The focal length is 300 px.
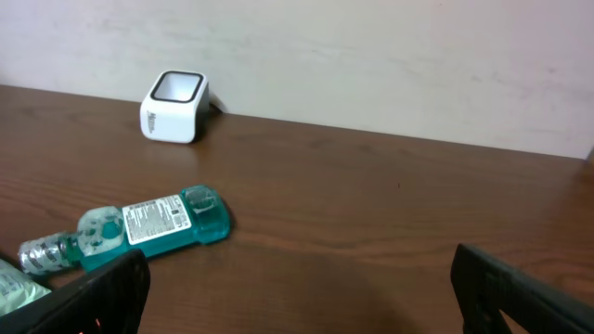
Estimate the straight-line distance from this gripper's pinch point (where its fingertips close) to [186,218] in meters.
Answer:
0.227

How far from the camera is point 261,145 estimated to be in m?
0.511

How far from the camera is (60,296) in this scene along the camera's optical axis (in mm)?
66

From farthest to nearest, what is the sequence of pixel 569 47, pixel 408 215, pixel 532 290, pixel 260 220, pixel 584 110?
pixel 584 110 → pixel 569 47 → pixel 408 215 → pixel 260 220 → pixel 532 290

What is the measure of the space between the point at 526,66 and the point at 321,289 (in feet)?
1.754

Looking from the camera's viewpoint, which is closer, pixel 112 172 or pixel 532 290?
pixel 532 290

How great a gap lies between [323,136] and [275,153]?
0.377ft

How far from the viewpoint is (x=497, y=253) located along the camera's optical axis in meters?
0.342

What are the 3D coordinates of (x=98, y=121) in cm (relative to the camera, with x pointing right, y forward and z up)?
(-34.7, 53.1, 7.9)

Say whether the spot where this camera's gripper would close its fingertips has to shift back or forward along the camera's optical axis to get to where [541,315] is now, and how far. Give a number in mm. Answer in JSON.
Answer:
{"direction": "back", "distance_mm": 32}

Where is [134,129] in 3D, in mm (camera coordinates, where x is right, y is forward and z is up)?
(-276, 516, 62)

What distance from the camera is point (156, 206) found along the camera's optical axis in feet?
0.996

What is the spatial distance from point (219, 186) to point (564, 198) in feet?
1.710

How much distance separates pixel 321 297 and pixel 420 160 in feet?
1.122

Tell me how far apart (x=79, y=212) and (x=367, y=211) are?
0.338 metres

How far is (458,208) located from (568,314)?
396mm

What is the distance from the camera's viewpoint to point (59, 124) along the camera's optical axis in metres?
0.507

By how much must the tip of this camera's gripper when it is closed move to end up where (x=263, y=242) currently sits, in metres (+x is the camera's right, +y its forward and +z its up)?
(-0.033, 0.229, -0.048)

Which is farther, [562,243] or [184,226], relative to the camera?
[562,243]

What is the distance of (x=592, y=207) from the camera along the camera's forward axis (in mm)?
447

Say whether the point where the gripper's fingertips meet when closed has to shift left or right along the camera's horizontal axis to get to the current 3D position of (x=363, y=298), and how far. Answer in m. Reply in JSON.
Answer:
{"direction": "right", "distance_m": 0.064}

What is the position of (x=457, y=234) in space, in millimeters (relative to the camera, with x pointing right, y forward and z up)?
(198, 364, -83)

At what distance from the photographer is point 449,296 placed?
0.287m

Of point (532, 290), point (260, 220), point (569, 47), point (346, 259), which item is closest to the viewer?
point (532, 290)

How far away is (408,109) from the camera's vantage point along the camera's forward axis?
578 millimetres

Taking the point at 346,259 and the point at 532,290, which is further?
the point at 346,259

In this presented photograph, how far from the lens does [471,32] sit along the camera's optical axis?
50.3cm
